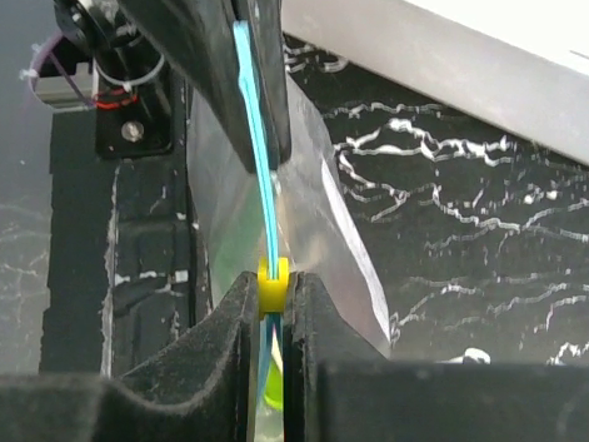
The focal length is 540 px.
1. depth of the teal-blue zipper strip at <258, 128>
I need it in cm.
The depth is 13.5 centimetres.
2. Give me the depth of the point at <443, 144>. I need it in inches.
Somewhere near 19.1 inches.
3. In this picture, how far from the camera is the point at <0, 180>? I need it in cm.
Its depth is about 48.5 centimetres.
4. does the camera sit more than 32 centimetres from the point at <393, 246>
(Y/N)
Y
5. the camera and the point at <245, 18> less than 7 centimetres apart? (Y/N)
N
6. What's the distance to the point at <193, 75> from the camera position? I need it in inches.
I'd estimate 6.0 inches.
